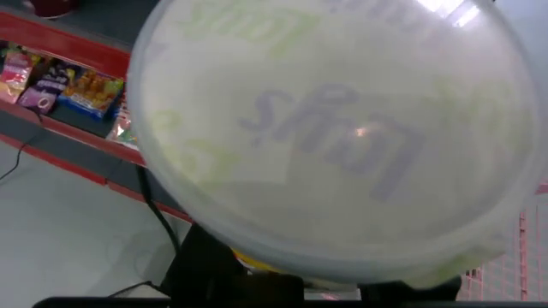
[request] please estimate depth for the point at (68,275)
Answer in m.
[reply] 1.051
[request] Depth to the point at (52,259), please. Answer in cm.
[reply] 107.0
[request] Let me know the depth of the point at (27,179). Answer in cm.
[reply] 118.2
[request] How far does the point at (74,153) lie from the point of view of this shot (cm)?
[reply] 119.3
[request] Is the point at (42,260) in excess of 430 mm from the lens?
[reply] Yes
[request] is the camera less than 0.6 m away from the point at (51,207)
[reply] No
